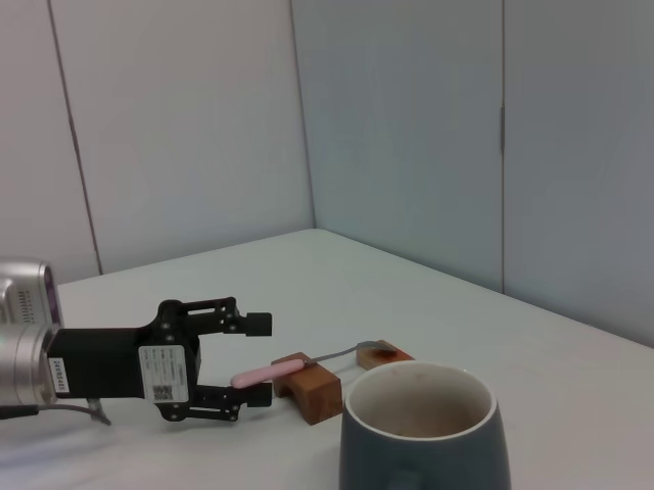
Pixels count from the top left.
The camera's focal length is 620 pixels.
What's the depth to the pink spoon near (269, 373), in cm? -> Depth: 47.1 centimetres.
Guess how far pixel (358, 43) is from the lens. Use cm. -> It's about 79.9 centimetres away.
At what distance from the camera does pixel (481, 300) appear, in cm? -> 67.2 centimetres, roughly.
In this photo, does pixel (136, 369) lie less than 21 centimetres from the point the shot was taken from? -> No.
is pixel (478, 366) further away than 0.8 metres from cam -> No.
